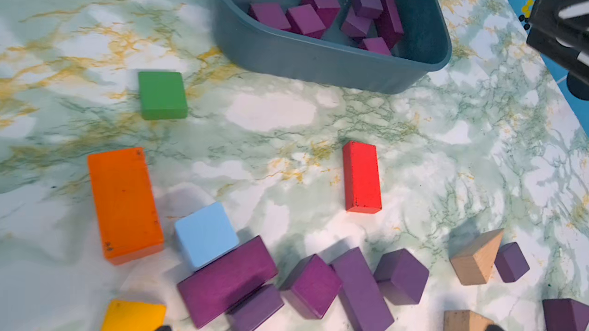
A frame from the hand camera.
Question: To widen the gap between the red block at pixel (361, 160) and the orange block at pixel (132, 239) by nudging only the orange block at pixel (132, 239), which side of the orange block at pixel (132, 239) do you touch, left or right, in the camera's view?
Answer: right

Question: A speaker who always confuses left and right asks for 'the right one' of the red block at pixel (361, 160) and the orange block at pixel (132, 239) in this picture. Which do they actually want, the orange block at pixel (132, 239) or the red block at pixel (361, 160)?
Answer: the orange block

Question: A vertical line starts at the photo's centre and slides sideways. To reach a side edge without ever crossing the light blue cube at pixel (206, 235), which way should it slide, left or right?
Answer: right

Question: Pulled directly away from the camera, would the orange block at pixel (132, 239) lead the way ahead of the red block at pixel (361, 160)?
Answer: no

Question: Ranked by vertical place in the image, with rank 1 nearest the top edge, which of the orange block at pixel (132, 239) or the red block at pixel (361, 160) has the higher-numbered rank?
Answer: the orange block

